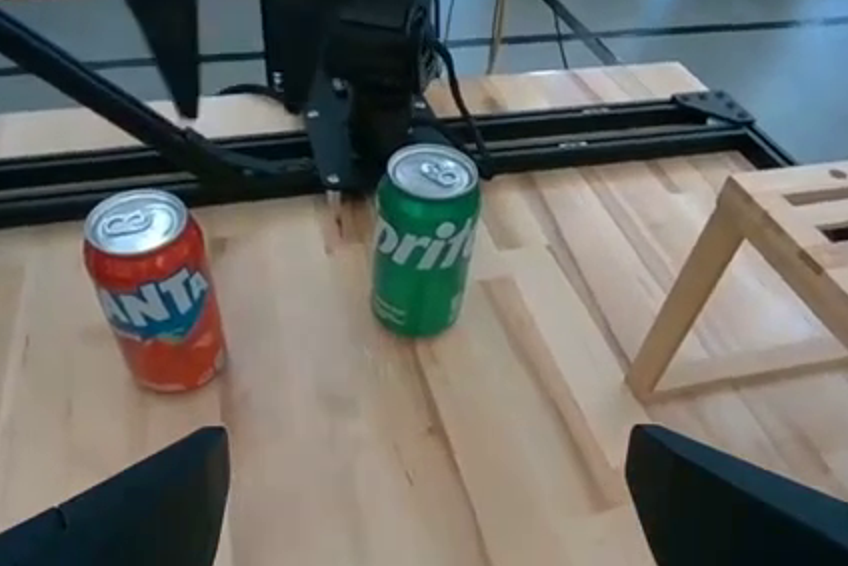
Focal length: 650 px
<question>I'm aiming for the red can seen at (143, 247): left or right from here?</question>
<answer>left</answer>
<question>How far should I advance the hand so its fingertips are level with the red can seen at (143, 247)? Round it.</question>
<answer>0.24 metres</answer>
